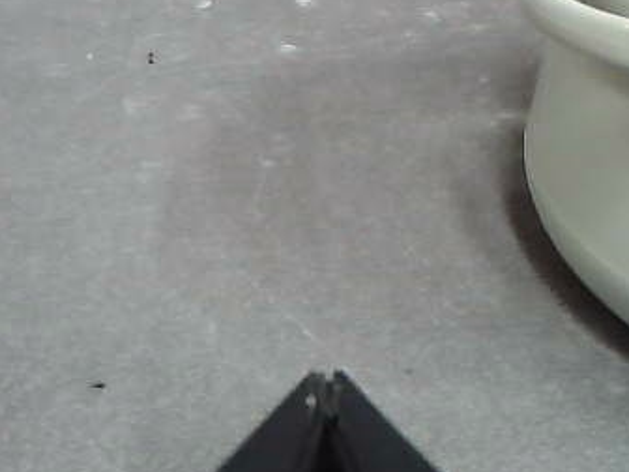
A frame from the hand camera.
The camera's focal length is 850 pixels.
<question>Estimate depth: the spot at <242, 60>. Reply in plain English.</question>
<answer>The camera is separated from the spot at <242, 60> by 18.4 inches.</answer>
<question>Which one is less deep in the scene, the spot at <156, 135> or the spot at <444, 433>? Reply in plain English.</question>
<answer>Between the spot at <156, 135> and the spot at <444, 433>, the one that comes first in depth is the spot at <444, 433>.</answer>
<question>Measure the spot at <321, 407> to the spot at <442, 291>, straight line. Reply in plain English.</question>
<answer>The distance from the spot at <321, 407> to the spot at <442, 291> is 7.9 inches.</answer>
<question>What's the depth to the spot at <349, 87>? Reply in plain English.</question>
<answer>Measured from the camera, the spot at <349, 87> is 17.5 inches away.</answer>
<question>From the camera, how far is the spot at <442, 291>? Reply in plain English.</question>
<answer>The range from the camera to the spot at <442, 291> is 12.3 inches.</answer>
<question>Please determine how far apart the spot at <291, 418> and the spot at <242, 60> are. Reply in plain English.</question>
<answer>Measured point to point, the spot at <291, 418> and the spot at <242, 60> are 14.8 inches apart.</answer>
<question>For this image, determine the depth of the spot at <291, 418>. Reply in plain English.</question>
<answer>The camera is separated from the spot at <291, 418> by 4.4 inches.</answer>
